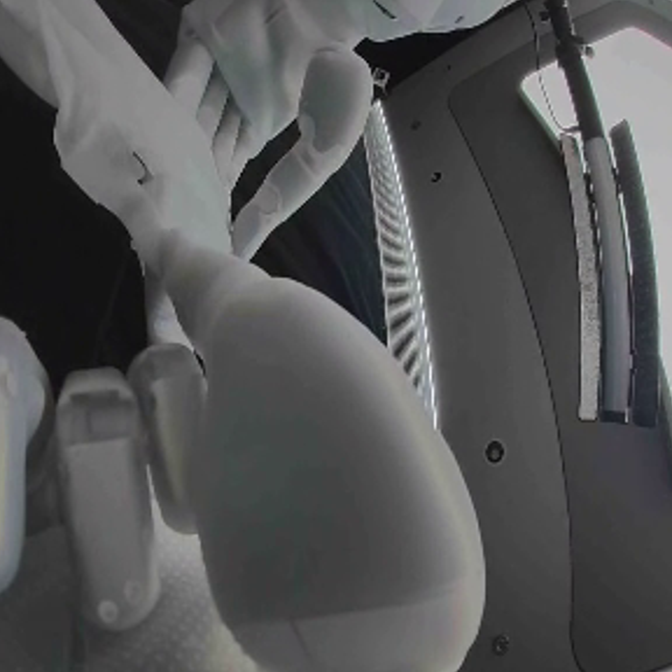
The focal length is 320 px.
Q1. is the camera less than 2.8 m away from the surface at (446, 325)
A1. yes

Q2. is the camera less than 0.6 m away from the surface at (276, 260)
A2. no

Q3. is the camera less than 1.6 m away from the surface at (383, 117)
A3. no

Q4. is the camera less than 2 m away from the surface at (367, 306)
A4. yes

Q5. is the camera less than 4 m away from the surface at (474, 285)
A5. yes

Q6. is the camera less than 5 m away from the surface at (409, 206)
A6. yes

